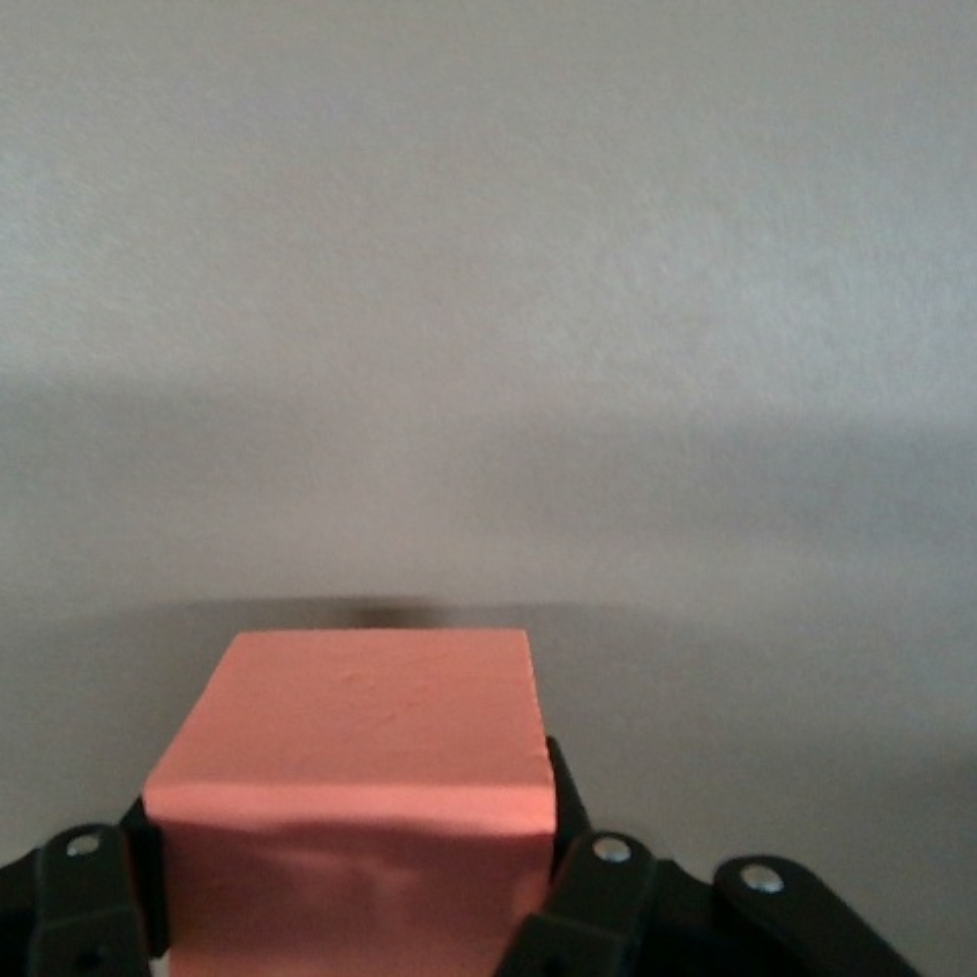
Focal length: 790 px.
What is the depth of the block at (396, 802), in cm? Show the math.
Actual size ≈ 6.0 cm
Edges: (145, 802), (554, 802)
Apparent size = 554 − 145 = 409 px
Distance = focal length × actual size ÷ apparent size = 790 × 6.0 ÷ 409 = 11.6 cm
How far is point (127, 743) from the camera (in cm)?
21.2
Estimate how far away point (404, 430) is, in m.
0.201
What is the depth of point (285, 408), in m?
0.199
